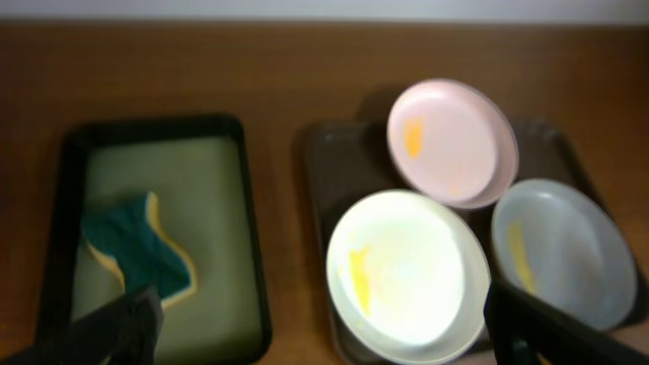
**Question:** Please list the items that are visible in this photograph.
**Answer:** Two trays, three round dishes, a cloth, gripper fingers

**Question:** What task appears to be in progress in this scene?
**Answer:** The gripper appears to be about to wipe the yellow marks off the dishes with the cloth.

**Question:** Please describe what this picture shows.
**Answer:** A dark tray holding pink, white and grey round dishes with yellow marks sits on a brown wooden surface beside another tray containing a teal cloth with yellow edges, with dark gripper fingers at the bottom.

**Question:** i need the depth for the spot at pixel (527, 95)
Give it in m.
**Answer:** 0.585 m.

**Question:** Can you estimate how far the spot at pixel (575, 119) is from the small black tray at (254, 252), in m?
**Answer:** 0.594 m.

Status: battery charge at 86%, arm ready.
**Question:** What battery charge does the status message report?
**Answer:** 86%

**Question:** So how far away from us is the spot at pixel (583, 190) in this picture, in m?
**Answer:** 0.497 m.

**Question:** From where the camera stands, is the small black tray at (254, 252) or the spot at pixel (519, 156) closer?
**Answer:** The small black tray at (254, 252).

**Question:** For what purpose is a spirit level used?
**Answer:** A spirit level is used to check whether a surface is perfectly horizontal or vertical.

